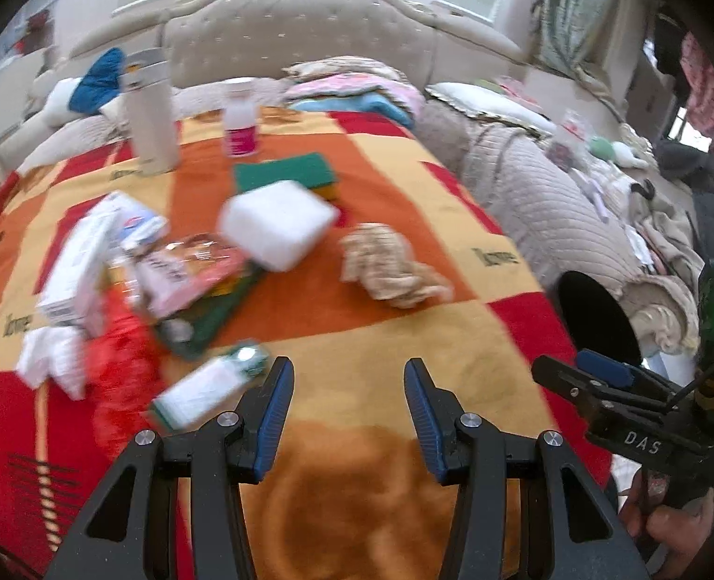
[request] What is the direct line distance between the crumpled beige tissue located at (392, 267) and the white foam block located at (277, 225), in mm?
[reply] ~83 mm
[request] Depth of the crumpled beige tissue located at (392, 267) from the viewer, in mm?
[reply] ~202 mm
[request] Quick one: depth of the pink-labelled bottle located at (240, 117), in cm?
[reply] ~29.2 cm
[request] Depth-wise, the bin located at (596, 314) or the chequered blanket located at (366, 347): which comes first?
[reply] the chequered blanket
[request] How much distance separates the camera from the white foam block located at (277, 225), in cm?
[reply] ~17.6 cm
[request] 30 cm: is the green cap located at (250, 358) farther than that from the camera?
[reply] no
